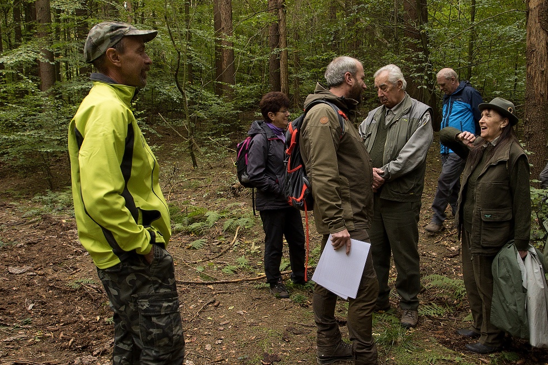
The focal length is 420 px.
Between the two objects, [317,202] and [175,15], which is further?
[175,15]

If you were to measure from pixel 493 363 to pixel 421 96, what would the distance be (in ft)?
26.1

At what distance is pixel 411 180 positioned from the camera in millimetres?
4221

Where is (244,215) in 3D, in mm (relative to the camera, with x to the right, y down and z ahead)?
(-526, 597, 7549)

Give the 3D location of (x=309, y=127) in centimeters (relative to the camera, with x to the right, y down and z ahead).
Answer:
(27, -42, 325)

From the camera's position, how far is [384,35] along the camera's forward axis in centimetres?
1023

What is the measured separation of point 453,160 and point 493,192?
9.17ft

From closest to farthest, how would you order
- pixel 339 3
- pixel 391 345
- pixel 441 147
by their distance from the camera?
pixel 391 345 < pixel 441 147 < pixel 339 3

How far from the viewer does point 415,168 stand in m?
4.20

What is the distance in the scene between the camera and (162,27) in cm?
1103

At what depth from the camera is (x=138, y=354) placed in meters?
2.51

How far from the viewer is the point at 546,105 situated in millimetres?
5138

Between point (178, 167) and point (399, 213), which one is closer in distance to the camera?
point (399, 213)

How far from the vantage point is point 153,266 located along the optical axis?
229 cm

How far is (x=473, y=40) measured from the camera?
1000cm

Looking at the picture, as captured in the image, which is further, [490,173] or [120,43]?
[490,173]

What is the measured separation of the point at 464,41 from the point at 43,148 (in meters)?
9.90

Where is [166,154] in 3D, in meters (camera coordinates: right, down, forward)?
(-3.24, -0.81, 12.65)

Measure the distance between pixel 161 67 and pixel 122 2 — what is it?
2212 mm

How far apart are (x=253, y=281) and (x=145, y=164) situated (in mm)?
3338

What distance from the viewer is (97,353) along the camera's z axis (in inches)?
149

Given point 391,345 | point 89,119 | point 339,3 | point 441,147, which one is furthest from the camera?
point 339,3

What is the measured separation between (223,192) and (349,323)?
607 cm
